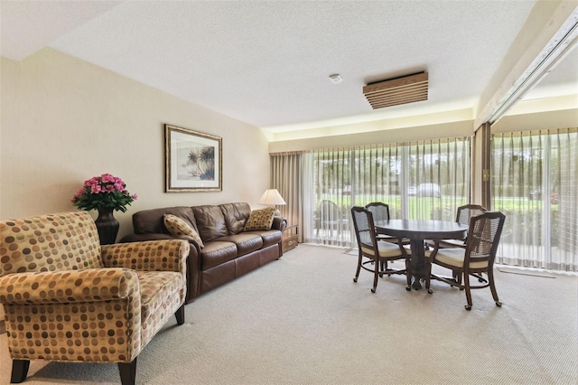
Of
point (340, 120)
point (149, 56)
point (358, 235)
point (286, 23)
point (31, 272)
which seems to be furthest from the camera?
point (340, 120)

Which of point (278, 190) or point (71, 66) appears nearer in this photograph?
point (71, 66)

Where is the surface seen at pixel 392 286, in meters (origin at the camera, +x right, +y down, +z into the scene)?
(1.24, 1.12, 3.03)

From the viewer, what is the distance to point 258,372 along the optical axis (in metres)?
1.61

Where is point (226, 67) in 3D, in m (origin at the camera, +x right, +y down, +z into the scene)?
(-0.68, -1.35, 2.73)

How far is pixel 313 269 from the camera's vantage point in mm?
3650

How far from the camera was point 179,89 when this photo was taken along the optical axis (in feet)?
11.0

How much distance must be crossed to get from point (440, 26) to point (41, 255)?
133 inches

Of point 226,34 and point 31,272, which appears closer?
point 31,272

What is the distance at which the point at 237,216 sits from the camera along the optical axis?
4.27 m

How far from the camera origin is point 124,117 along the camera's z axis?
298cm

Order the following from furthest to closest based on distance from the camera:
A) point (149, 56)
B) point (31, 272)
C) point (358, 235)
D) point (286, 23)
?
point (358, 235) → point (149, 56) → point (286, 23) → point (31, 272)

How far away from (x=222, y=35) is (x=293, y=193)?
12.1ft

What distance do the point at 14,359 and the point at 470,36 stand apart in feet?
13.2

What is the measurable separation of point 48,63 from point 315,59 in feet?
8.28

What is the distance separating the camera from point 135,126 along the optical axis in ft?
10.2

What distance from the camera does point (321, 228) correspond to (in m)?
5.27

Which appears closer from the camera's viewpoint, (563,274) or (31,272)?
(31,272)

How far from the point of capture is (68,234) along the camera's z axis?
6.12 feet

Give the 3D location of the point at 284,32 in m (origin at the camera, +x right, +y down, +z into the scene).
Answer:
(-0.04, -1.34, 2.12)

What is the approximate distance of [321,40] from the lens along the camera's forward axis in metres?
2.23

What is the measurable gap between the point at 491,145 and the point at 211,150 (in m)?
4.41

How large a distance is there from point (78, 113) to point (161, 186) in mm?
1195
